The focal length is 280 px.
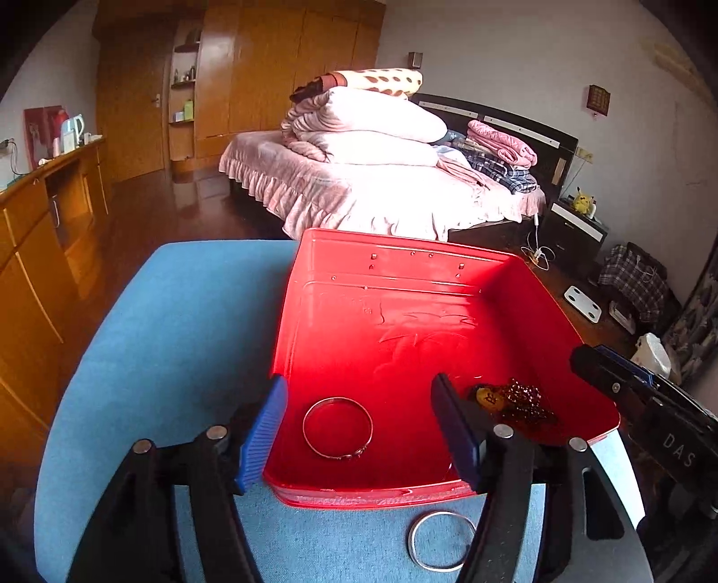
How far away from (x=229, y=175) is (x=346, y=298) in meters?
1.94

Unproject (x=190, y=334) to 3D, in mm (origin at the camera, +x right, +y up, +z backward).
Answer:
(-159, -27, -225)

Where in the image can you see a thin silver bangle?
[337,426]

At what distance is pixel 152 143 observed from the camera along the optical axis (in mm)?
2203

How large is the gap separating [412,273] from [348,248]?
7.8 cm

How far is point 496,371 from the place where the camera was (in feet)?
0.80

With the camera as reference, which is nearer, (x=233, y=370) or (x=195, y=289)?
(x=233, y=370)

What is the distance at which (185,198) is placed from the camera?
1.90m

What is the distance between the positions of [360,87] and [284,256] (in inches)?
36.18

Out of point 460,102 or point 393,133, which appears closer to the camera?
point 393,133

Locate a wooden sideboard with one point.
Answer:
[40, 233]

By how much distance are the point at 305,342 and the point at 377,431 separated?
101 millimetres

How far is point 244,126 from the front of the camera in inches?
97.71

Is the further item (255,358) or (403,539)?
(255,358)

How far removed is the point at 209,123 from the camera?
2.22 metres

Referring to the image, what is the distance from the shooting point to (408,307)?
0.972ft

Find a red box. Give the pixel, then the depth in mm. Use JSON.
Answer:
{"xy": [404, 278], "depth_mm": 306}

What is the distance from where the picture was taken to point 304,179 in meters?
0.96

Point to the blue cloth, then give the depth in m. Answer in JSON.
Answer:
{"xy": [179, 358], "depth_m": 0.203}

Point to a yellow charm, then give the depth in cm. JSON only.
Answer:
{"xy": [490, 399], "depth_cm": 20.2}

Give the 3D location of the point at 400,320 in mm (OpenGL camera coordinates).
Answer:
(43, -15, -280)

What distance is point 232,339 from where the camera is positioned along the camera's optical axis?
9.05 inches
